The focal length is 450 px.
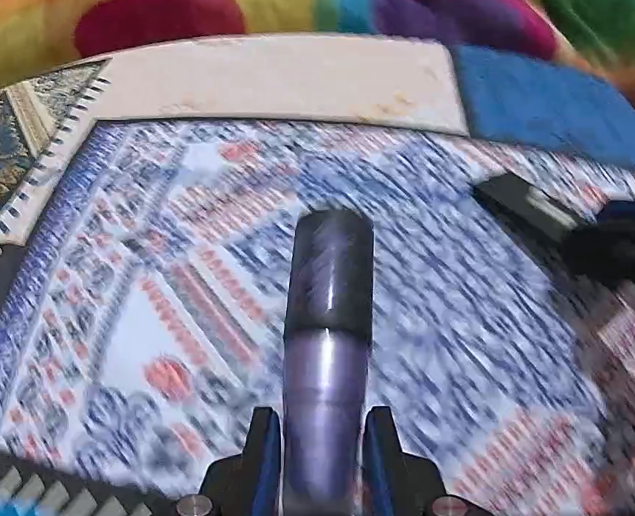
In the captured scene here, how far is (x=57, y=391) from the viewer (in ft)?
0.408

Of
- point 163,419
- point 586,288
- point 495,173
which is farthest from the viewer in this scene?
point 495,173

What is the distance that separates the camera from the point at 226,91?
222 mm

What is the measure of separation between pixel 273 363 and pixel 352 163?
0.094 m

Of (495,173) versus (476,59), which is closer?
(495,173)

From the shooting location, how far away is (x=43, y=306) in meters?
0.144

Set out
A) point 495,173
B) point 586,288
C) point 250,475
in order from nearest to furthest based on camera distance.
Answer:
point 250,475, point 586,288, point 495,173

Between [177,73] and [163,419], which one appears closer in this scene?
[163,419]

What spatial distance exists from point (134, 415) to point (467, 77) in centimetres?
23.6

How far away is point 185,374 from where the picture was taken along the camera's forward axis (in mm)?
129

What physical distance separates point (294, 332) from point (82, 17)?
0.316m

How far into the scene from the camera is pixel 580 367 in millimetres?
130

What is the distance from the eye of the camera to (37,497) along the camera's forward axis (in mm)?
103

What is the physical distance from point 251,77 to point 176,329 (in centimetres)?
15.1

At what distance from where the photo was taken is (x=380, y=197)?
6.83 inches

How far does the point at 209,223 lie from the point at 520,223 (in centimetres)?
11.7

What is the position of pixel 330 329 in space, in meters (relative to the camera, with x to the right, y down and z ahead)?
(0.003, 0.018, 0.115)

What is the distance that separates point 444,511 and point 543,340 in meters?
0.088

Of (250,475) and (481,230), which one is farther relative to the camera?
(481,230)

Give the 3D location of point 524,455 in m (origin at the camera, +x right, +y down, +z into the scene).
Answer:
(0.061, 0.056, 0.113)

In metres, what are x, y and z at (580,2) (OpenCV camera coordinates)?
(0.225, -0.232, 0.301)

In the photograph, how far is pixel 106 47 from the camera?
0.956 feet

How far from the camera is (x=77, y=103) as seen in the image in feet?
0.747
